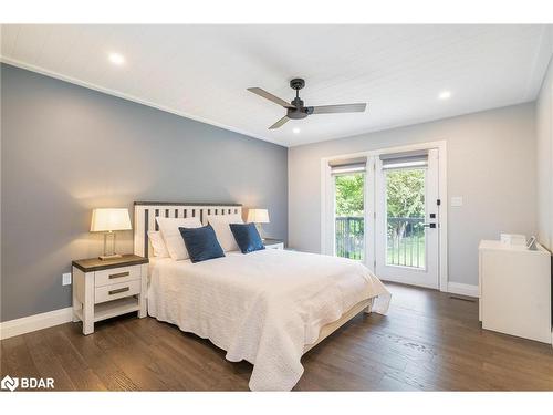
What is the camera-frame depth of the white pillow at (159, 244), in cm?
304.4
